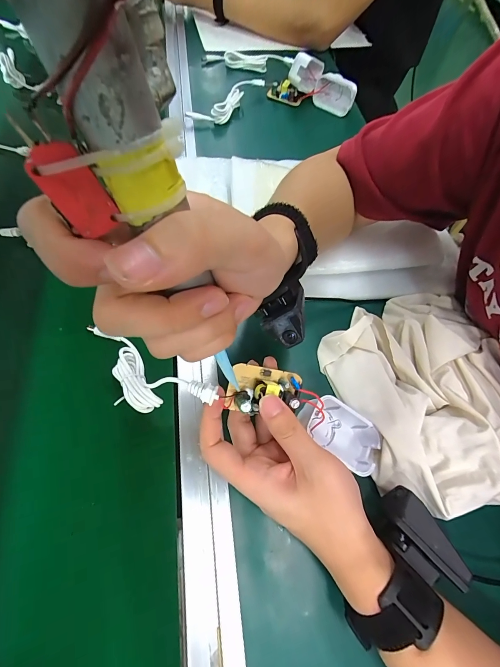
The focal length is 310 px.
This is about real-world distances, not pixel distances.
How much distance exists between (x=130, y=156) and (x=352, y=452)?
28.1cm

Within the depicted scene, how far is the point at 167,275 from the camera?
0.332 ft

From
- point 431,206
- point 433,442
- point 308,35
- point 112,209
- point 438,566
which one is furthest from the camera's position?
point 308,35

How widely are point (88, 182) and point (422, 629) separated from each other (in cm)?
28.4

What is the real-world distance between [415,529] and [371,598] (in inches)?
2.31

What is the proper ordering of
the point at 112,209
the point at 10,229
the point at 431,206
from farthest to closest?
the point at 10,229 → the point at 431,206 → the point at 112,209

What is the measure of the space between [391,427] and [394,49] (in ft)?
3.010

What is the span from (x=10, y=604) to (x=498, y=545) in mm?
619

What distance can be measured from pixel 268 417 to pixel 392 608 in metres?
0.132

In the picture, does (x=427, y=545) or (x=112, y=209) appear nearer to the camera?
(x=112, y=209)

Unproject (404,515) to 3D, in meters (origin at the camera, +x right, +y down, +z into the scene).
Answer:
(0.112, 0.133, 0.223)

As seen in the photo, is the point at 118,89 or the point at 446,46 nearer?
the point at 118,89

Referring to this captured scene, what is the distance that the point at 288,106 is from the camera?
549 mm

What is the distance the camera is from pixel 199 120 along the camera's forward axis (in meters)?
0.494

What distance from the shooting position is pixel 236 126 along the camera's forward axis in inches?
20.53

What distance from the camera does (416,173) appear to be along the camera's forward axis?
0.902 ft

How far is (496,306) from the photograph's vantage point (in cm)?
26.2

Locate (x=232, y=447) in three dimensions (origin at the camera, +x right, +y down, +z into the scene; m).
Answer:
(-0.013, 0.084, 0.223)

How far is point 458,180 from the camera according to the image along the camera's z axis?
0.881 feet

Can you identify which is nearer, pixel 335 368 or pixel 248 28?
pixel 335 368

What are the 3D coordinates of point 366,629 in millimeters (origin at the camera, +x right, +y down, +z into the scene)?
(73, 186, 192)

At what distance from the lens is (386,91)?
2.724ft

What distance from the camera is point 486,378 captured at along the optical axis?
27.3 cm
